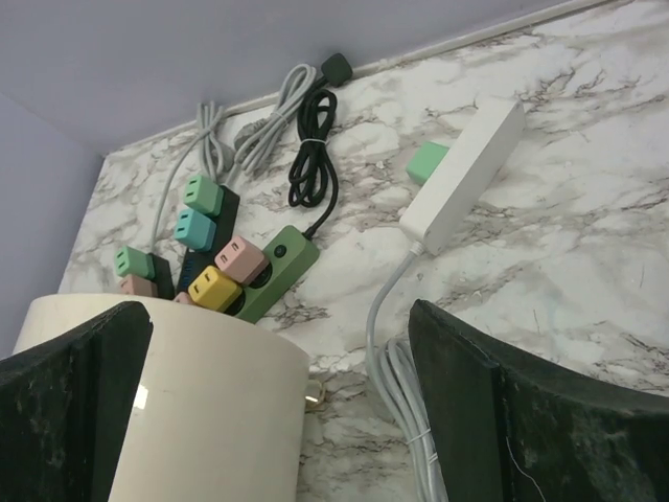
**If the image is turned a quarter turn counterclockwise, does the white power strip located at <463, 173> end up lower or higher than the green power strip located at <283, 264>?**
higher

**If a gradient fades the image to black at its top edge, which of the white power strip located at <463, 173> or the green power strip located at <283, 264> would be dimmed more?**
the white power strip

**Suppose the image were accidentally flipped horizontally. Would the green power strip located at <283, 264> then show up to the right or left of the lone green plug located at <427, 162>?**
right

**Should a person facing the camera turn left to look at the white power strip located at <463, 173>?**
yes

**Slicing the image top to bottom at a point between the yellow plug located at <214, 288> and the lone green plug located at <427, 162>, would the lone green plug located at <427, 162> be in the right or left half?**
right

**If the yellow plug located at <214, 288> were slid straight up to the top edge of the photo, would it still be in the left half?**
yes

